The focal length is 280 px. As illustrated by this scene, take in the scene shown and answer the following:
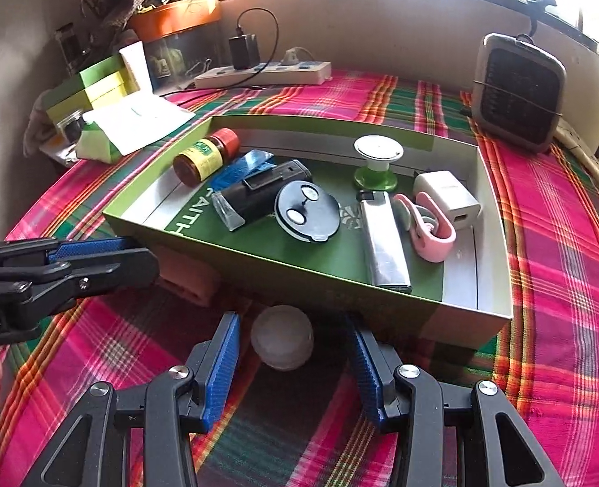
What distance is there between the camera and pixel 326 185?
20.5 centimetres

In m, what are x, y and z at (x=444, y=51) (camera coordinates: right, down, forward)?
(0.270, -0.354, 0.365)

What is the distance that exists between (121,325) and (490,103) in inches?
16.40

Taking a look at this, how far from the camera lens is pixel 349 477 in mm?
84

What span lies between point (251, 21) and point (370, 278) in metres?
0.682

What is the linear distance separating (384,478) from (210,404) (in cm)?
8.3

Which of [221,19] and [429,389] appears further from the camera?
[221,19]

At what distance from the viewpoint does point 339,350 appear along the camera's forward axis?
0.125 metres

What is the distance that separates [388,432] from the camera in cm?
6.4

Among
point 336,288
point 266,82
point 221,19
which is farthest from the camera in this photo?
point 221,19

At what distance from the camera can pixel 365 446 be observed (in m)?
0.093

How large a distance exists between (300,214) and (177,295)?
0.089 metres

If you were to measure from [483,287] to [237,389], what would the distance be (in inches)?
5.51

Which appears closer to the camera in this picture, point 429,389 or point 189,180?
point 429,389

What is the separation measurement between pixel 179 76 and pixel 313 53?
1.067 feet

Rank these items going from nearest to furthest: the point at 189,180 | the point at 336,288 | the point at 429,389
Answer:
the point at 429,389 < the point at 336,288 < the point at 189,180

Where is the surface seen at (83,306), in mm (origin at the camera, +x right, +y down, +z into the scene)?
(-155, 45, 150)

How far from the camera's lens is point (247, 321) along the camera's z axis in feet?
0.456

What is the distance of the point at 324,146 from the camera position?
8.82 inches

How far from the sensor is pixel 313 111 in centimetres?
29.9

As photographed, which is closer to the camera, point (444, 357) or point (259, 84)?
point (444, 357)

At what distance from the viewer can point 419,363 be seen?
115mm

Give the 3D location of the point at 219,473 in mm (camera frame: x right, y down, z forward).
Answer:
(-35, 102, 87)
